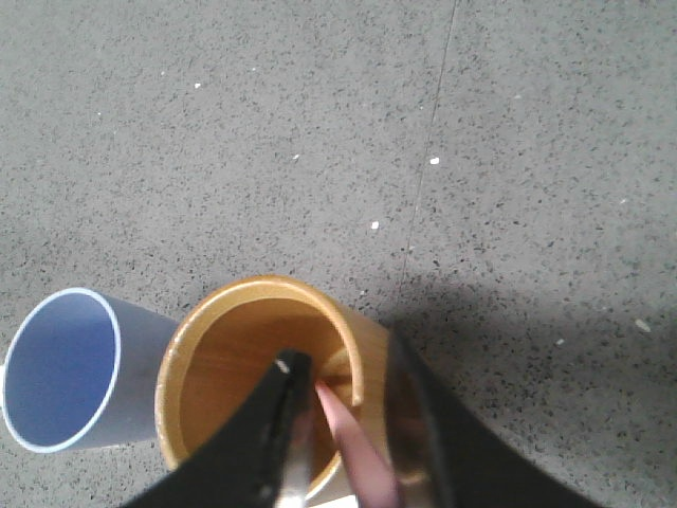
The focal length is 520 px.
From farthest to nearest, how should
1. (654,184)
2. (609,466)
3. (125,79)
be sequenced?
(125,79) > (654,184) > (609,466)

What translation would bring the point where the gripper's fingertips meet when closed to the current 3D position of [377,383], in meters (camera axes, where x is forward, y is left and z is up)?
(0.061, -0.011, -0.016)

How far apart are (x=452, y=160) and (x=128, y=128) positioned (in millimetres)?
289

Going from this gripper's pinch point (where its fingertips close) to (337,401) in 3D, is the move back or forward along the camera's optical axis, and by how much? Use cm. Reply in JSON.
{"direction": "forward", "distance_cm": 3.8}

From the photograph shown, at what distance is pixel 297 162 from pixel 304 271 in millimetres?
82

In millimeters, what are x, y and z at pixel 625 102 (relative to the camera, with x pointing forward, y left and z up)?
(294, -163, 78)

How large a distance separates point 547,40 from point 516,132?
0.06 metres

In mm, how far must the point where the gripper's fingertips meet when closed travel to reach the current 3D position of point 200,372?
109

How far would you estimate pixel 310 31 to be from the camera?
408mm

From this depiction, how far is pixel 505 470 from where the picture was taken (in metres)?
0.07

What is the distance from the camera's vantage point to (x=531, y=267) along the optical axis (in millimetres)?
286

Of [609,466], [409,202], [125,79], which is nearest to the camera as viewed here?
[609,466]

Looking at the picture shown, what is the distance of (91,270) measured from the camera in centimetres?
42.0

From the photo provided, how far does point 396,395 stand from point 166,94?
413 mm

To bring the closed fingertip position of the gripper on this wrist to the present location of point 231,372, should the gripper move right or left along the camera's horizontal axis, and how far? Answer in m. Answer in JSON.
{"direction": "left", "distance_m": 0.047}

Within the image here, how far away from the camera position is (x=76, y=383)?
11.57 inches

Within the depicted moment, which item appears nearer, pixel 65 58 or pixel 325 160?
pixel 325 160

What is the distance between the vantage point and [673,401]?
0.24 m

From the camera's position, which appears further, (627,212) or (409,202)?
(409,202)

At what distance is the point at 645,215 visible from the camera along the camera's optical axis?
0.27 metres

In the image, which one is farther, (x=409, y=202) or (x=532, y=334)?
(x=409, y=202)

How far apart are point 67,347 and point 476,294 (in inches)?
9.05

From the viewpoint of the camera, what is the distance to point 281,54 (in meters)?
0.41

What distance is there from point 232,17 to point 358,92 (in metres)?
0.16

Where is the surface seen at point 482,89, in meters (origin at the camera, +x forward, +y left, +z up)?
(0.332, -0.094, 0.097)

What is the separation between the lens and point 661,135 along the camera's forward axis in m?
0.28

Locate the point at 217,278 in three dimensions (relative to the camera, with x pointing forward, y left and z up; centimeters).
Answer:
(36.8, 8.3, -2.6)
